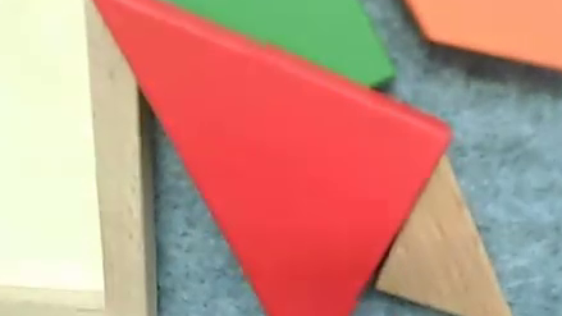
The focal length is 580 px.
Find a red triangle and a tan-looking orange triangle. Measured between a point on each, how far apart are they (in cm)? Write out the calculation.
Red triangle: at (310, 165), depth ≈ 11.2 cm
Tan-looking orange triangle: at (438, 268), depth ≈ 12.5 cm
Offset in the image plane ≈ 3.5 cm
Depth offset = 12.5 − 11.2 = 1.3 cm
Total distance = √(offset in the image plane² + depth offset²) = √(3.5² + 1.3²) = 3.7 cm
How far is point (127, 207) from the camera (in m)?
0.124
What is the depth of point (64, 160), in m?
0.126
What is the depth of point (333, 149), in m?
0.111
